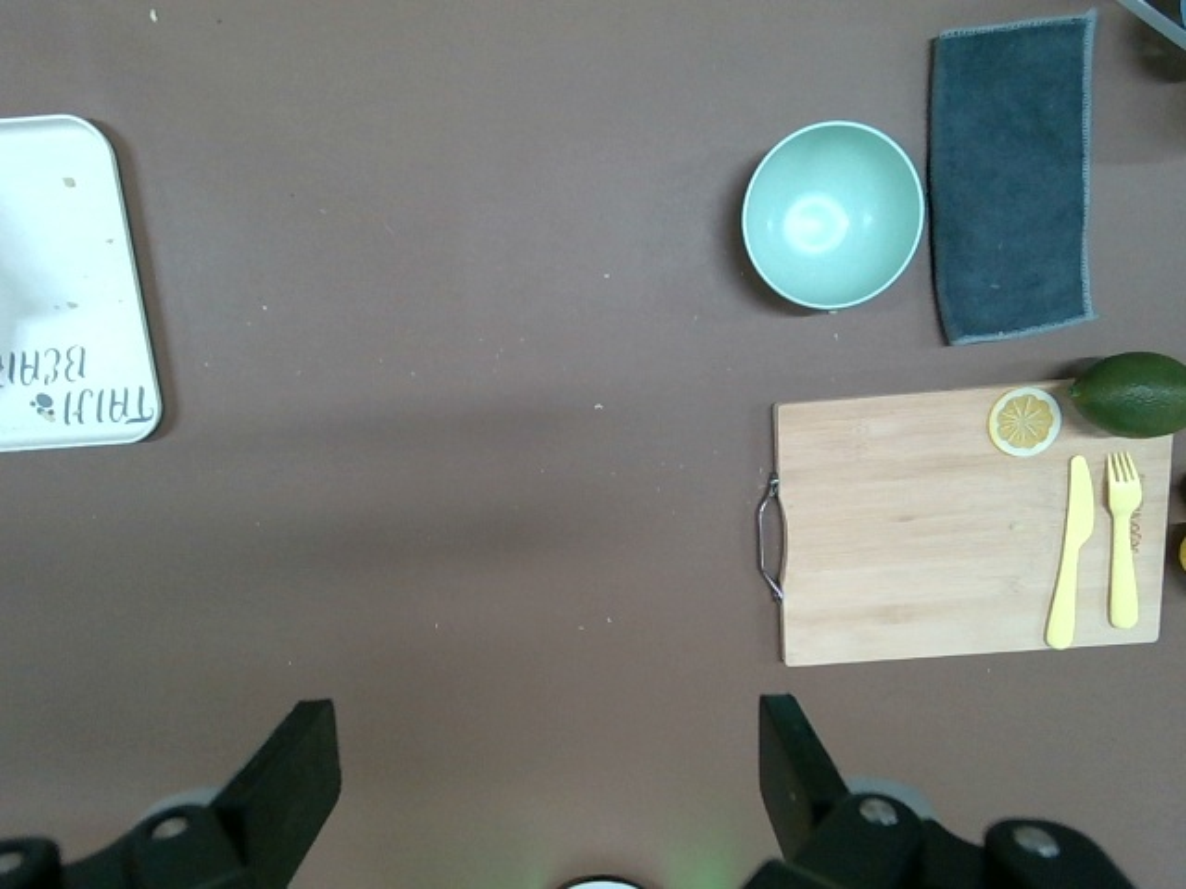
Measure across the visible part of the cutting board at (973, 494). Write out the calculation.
Physical size ~ 23.9 cm
Edge pixels: (967, 389), (984, 653)
Size in the image = sqrt((984 - 967)**2 + (653 - 389)**2) = 265 px
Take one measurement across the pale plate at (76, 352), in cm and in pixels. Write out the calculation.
Physical size ~ 26.7 cm
Edge pixels: (80, 119), (80, 445)
Size in the image = 445 - 119 = 326 px
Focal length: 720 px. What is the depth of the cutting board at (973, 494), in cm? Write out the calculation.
Depth = focal length * physical size / size in the image = 720 * 23.9 / 265 = 64.9 cm
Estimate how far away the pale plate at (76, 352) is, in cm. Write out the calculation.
Depth = focal length * physical size / size in the image = 720 * 26.7 / 326 = 59.0 cm
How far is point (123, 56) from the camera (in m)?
0.561
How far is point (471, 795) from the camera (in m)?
0.683
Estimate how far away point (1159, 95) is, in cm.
55.4
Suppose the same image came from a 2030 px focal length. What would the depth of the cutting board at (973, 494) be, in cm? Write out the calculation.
Depth = focal length * physical size / size in the image = 2030 * 23.9 / 265 = 183.1 cm
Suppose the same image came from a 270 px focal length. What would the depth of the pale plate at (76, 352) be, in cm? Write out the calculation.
Depth = focal length * physical size / size in the image = 270 * 26.7 / 326 = 22.1 cm
